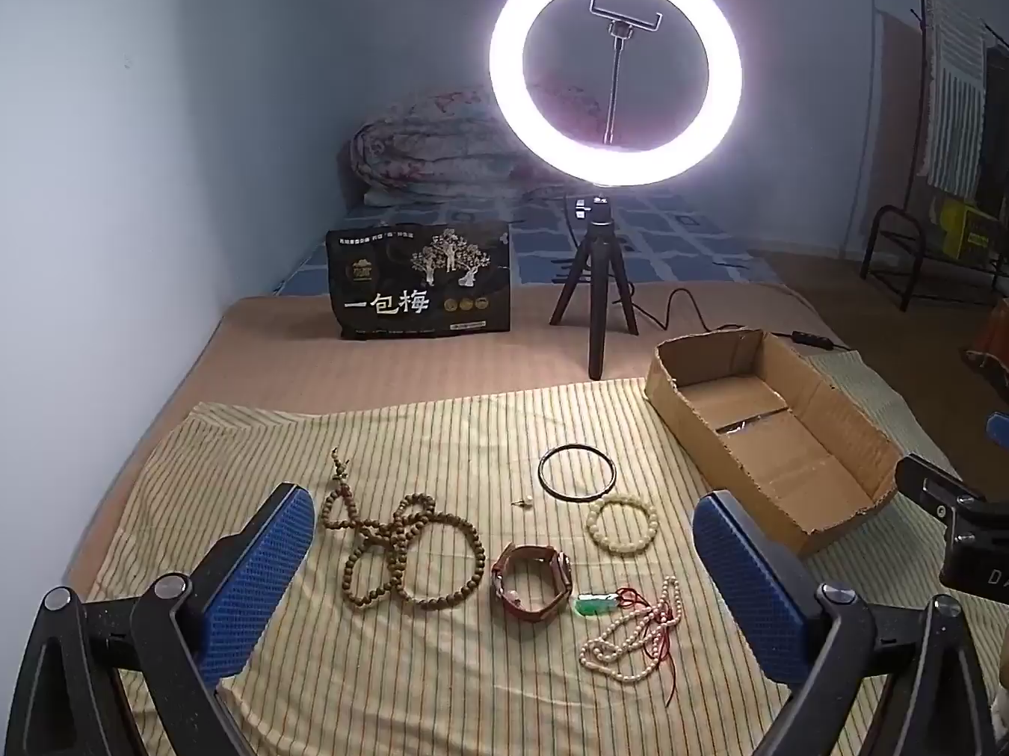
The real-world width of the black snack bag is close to 15 centimetres.
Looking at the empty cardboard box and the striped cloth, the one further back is the empty cardboard box.
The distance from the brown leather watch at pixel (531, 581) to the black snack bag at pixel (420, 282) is 39 centimetres.
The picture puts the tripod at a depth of 50 centimetres.
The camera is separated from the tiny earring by 37 centimetres.
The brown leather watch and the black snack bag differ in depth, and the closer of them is the brown leather watch.
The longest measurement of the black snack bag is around 23 centimetres.
